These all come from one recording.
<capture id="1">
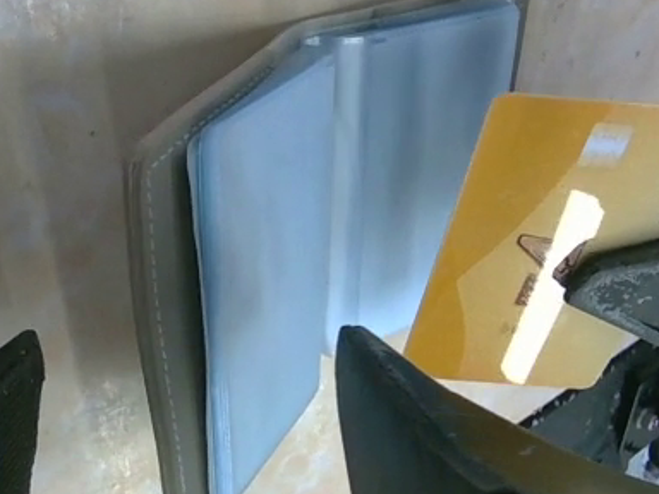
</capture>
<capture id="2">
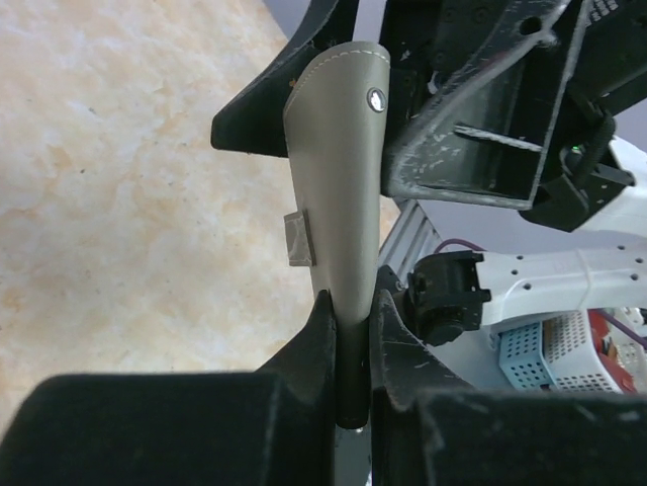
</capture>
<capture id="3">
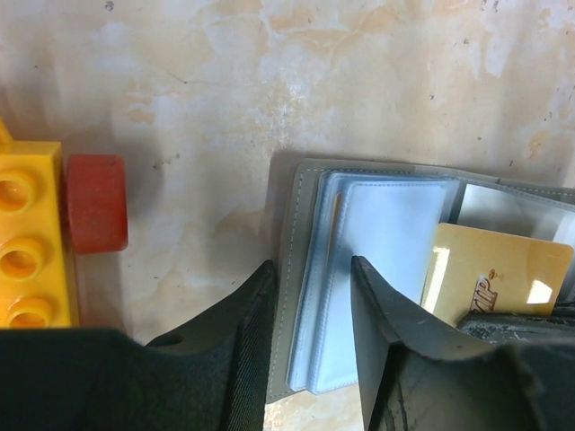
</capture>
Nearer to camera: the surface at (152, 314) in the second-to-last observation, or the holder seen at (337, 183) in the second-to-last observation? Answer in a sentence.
Of the surface at (152, 314) in the second-to-last observation and the holder seen at (337, 183) in the second-to-last observation, the one in front from the camera's view is the holder seen at (337, 183) in the second-to-last observation.

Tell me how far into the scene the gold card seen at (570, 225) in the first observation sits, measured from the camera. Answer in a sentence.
The gold card seen at (570, 225) in the first observation sits 17.8 cm from the camera.

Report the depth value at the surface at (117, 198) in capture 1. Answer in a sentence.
The surface at (117, 198) in capture 1 has a depth from the camera of 16.1 cm.

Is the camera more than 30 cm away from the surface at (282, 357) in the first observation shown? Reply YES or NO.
NO.

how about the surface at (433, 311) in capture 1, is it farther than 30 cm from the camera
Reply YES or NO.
NO.

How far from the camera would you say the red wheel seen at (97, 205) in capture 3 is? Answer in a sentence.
In camera coordinates, the red wheel seen at (97, 205) in capture 3 has a depth of 9.9 cm.

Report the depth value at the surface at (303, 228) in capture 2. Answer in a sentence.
The surface at (303, 228) in capture 2 is at a depth of 13.5 cm.

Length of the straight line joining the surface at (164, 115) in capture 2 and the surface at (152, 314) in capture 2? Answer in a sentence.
The Euclidean distance from the surface at (164, 115) in capture 2 to the surface at (152, 314) in capture 2 measures 19.7 cm.

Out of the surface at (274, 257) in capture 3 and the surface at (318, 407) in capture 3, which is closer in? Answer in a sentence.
Out of the surface at (274, 257) in capture 3 and the surface at (318, 407) in capture 3, closest to the camera is the surface at (274, 257) in capture 3.

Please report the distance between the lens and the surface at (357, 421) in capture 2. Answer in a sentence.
The z-distance from the camera to the surface at (357, 421) in capture 2 is 11.9 cm.

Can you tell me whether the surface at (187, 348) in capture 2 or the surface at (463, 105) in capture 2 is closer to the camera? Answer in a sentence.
Between the surface at (187, 348) in capture 2 and the surface at (463, 105) in capture 2, the one closer to the camera is the surface at (463, 105) in capture 2.

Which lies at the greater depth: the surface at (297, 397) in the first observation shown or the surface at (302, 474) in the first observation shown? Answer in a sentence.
Seen from the camera, of the surface at (297, 397) in the first observation shown and the surface at (302, 474) in the first observation shown the further one is the surface at (302, 474) in the first observation shown.

